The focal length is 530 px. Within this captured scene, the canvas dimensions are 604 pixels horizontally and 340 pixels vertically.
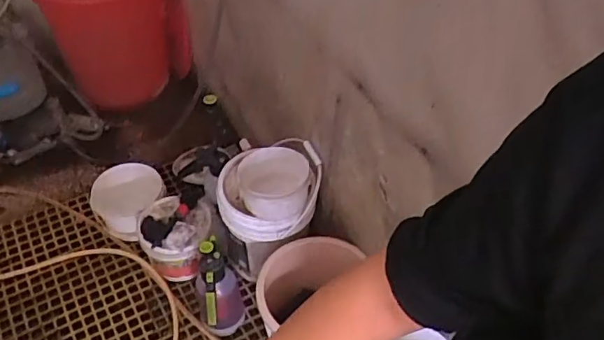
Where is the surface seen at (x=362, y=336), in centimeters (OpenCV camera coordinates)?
(6.1, 16.7, 53.1)

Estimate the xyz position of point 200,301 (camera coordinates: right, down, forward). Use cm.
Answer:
(-32.2, 42.0, 167.9)

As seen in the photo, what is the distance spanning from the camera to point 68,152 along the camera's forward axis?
2.057 m

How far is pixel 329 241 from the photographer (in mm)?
1461

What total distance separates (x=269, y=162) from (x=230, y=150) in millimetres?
656

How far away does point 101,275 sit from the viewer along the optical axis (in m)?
1.746

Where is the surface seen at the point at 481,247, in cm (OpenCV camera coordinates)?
(12.2, 5.3, 35.9)

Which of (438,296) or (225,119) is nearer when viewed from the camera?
(438,296)

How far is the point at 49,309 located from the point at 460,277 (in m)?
1.609

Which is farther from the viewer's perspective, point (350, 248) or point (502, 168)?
point (350, 248)

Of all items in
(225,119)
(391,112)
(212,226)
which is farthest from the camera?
(225,119)

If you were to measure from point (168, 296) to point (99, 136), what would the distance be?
2.914 feet

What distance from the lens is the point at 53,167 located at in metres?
2.103

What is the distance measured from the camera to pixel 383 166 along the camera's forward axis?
1.208 metres

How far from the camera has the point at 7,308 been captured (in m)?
1.657

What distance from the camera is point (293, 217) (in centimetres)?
145.4

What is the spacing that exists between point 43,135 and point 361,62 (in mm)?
1440

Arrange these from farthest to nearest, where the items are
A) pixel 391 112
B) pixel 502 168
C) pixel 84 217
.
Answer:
pixel 84 217 > pixel 391 112 > pixel 502 168

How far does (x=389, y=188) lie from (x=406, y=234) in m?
0.774

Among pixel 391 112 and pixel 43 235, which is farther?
pixel 43 235

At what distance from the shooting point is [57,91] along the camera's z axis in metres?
2.081

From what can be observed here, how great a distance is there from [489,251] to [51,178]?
2.030m

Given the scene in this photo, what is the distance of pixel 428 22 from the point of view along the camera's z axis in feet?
2.988
